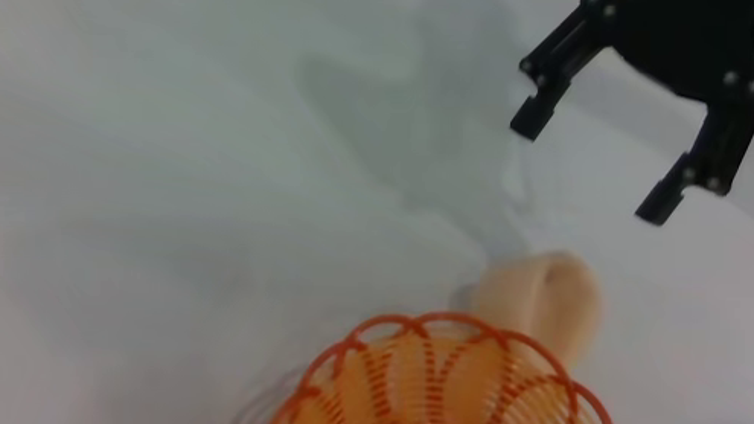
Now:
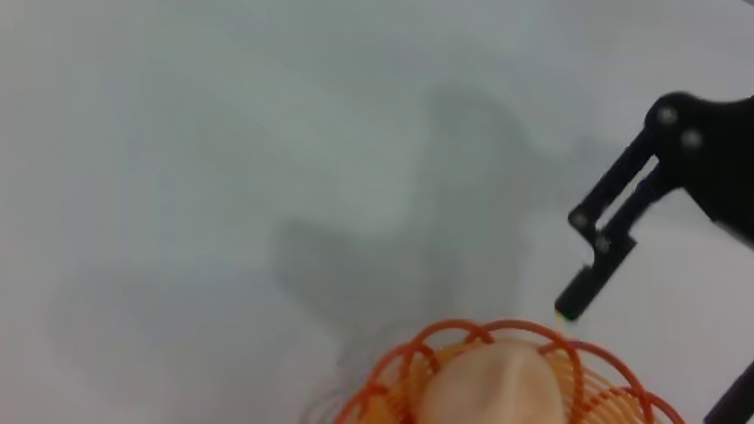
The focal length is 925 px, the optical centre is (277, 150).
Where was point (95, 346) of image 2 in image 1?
[25, 367]
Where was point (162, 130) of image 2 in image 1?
[85, 132]
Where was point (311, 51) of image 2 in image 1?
[237, 36]
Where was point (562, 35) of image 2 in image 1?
[489, 1]
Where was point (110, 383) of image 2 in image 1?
[42, 404]
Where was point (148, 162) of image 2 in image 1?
[72, 167]
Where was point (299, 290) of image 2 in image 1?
[232, 289]
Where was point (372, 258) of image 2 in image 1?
[305, 249]
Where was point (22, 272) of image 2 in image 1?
out of view
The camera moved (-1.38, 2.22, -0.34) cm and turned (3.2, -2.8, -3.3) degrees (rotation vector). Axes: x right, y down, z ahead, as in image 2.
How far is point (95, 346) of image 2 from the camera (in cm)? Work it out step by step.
In image 1: (25, 367)
Lens distortion: small
Without the rotation = (25, 367) rotated by (-3.2, 2.8, 3.3) degrees = (56, 405)
Shift in y = 405 - 346 = 59 px
Pixels from centre = 405 - 150 = 255 px
Depth = (focal length * move down - pixels from centre * move ahead) / shift = (925 * 2.22 - 255 * (-0.34)) / 59 = (2053.5 - (-86.7)) / 59 = 2140.2 / 59 = 36.3 cm
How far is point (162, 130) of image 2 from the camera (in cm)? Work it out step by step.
In image 1: (85, 132)
Lens distortion: small
Without the rotation = (85, 132) rotated by (-3.2, 2.8, 3.3) degrees = (132, 174)
Shift in y = 174 - 130 = 44 px
Pixels from centre = 174 - 150 = 24 px
Depth = (focal length * move down - pixels from centre * move ahead) / shift = (925 * 2.22 - 24 * (-0.34)) / 44 = (2053.5 - (-8.16)) / 44 = 2061.66 / 44 = 46.9 cm
